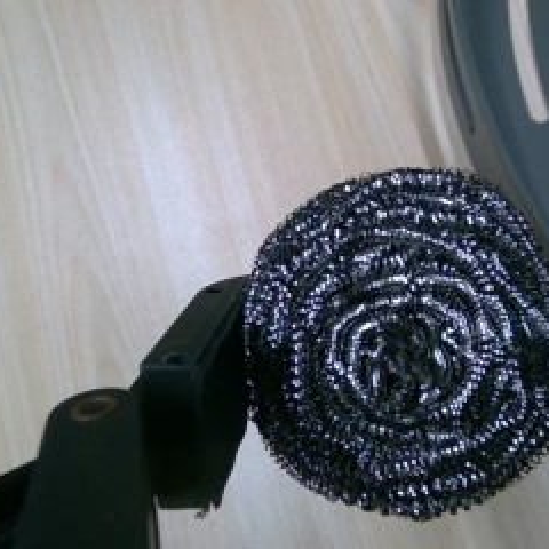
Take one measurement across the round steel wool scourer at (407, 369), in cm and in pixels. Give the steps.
Physical size: about 4.7 cm
Endpoints: (407, 170), (407, 515)
Apparent size = 515 - 170 = 345 px
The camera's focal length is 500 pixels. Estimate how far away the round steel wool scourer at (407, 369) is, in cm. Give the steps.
Depth = focal length * physical size / apparent size = 500 * 4.7 / 345 = 6.8 cm
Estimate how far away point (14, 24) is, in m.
0.220
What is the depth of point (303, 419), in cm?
6.7
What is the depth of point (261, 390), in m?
0.071
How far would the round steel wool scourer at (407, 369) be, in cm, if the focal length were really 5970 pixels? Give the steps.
Depth = focal length * physical size / apparent size = 5970 * 4.7 / 345 = 81.3 cm
